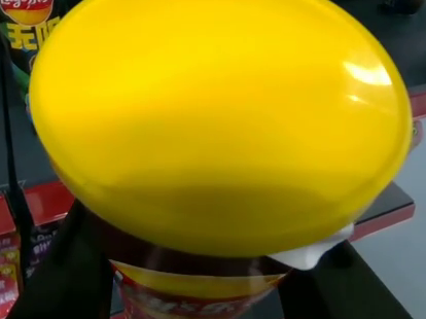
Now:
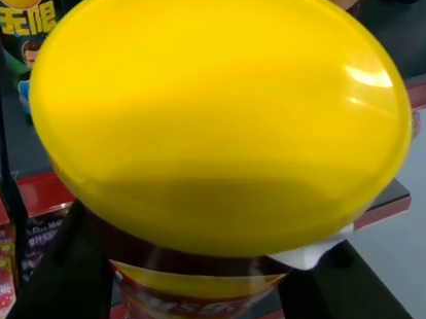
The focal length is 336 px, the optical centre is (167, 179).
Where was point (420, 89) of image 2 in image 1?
[421, 98]
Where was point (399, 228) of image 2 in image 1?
[405, 237]
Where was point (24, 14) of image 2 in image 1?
[32, 30]
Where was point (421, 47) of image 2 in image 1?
[421, 57]
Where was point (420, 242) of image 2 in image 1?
out of view
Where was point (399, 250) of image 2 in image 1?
[405, 259]
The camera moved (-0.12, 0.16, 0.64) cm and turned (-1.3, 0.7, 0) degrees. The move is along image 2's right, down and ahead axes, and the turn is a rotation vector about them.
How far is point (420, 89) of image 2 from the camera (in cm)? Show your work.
In image 1: (421, 98)
Lens distortion: small
Without the rotation = (421, 98) rotated by (1.3, -0.7, 0) degrees = (416, 91)
Disparity in x = 416 - 420 = -4 px, too small to triangulate
Estimated depth: about 45.3 cm
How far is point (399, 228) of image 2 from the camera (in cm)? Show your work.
In image 1: (405, 237)
Lens distortion: small
Without the rotation = (405, 237) rotated by (1.3, -0.7, 0) degrees = (398, 229)
Disparity in x = 398 - 399 = -1 px, too small to triangulate
Estimated depth: about 135.3 cm
